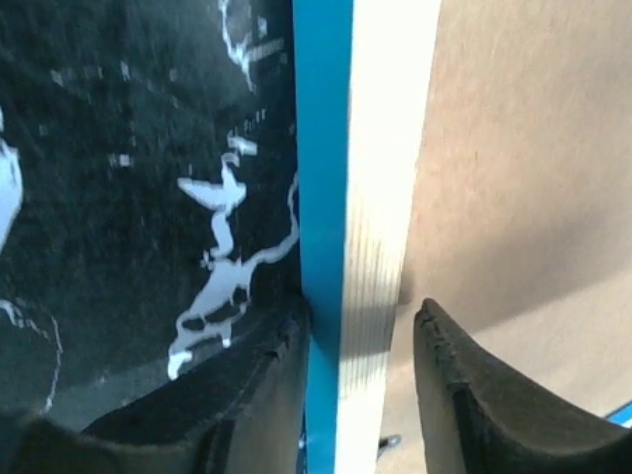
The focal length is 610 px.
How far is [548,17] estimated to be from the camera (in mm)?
120

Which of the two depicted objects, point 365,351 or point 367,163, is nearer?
point 367,163

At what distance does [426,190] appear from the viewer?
13.7 centimetres

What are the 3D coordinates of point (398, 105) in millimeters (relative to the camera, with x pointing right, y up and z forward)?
(15, 23, 106)

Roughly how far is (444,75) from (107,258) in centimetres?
7.3

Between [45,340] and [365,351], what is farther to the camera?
[365,351]

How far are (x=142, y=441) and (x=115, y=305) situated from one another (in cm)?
8.7

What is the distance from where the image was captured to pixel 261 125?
11.1 cm

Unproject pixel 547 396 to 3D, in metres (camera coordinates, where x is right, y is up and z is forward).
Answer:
(0.033, -0.023, 0.083)

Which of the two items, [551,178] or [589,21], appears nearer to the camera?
[589,21]

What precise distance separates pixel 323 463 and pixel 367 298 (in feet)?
0.264

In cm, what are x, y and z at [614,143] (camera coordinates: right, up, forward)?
(8.3, 2.6, 16.2)

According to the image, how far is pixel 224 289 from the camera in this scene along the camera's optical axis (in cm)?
13.5

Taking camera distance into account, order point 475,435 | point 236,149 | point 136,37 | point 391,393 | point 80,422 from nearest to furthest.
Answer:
point 475,435 < point 136,37 < point 236,149 < point 80,422 < point 391,393

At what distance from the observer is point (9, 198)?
0.098 metres

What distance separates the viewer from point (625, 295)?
0.780 feet

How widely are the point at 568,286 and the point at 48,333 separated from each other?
163 millimetres

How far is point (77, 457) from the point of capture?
38 mm

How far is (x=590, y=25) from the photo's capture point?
0.419 ft

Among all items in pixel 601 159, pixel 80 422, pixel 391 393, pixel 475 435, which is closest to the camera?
pixel 475 435

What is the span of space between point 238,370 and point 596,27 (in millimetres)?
106

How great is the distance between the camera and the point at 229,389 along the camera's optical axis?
88 mm
